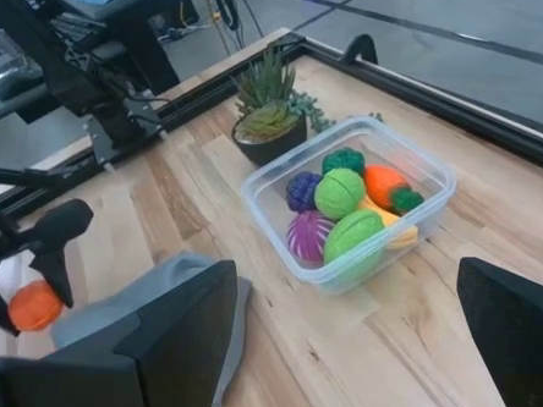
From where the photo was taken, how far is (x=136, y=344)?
64 millimetres

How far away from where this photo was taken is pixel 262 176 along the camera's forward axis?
43.2 cm

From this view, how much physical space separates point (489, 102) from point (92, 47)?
169.1 centimetres

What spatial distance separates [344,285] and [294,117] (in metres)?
0.238

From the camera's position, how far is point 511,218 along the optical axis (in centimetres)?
35.9

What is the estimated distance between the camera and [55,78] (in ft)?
1.998

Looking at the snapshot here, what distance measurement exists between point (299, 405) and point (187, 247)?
0.810ft

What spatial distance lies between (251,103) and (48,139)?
3159 mm

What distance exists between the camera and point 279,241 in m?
0.362

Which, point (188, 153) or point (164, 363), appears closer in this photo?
point (164, 363)

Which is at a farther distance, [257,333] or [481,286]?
[257,333]

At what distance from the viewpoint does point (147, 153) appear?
2.335 ft

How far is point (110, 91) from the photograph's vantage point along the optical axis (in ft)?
2.170

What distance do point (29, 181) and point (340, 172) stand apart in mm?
546

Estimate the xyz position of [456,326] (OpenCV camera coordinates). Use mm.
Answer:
(152, 102, 311)

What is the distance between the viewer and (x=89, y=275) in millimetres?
532

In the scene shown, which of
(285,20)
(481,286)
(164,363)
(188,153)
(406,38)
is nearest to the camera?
(164,363)

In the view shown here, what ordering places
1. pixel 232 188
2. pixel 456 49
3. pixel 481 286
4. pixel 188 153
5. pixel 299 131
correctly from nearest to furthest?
pixel 481 286 < pixel 299 131 < pixel 232 188 < pixel 188 153 < pixel 456 49

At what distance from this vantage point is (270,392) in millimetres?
334

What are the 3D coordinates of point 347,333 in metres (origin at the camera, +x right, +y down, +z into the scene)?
(0.068, 0.114, 0.345)

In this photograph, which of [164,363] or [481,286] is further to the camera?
[481,286]

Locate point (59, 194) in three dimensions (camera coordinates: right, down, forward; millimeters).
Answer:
(-357, -14, 708)

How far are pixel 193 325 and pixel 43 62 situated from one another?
63.8 centimetres
